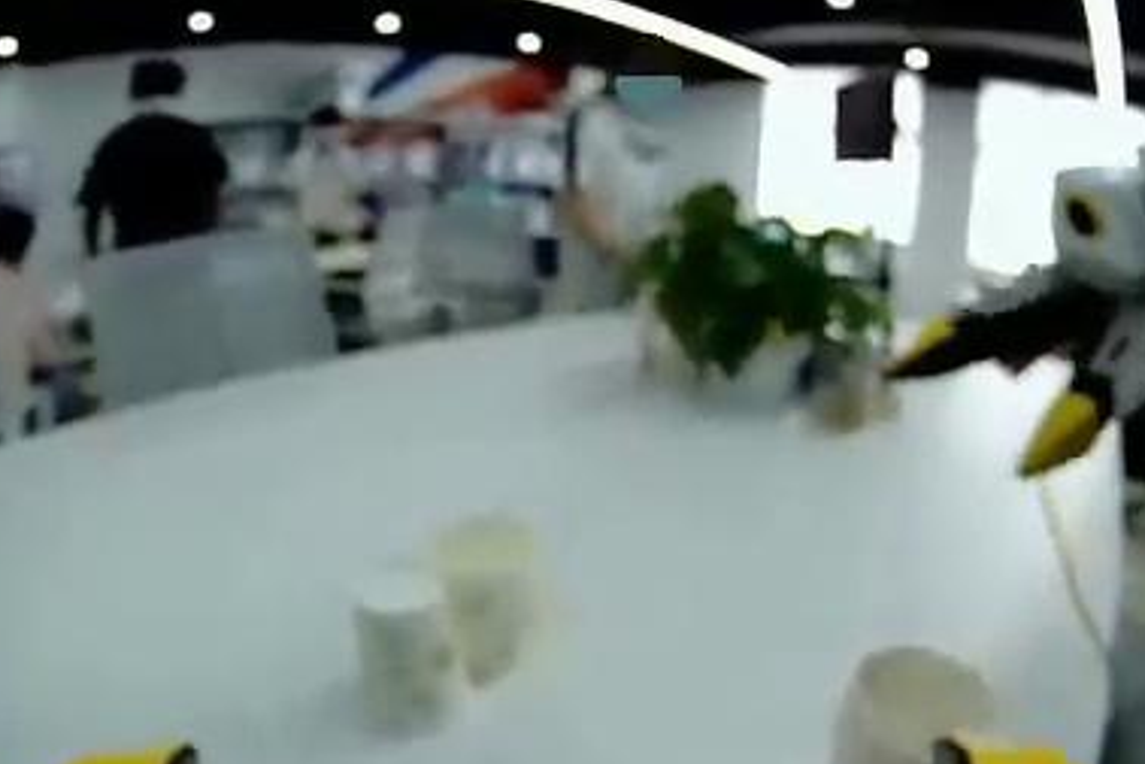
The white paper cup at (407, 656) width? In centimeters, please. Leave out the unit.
5.4
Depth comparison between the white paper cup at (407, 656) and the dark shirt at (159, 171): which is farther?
dark shirt
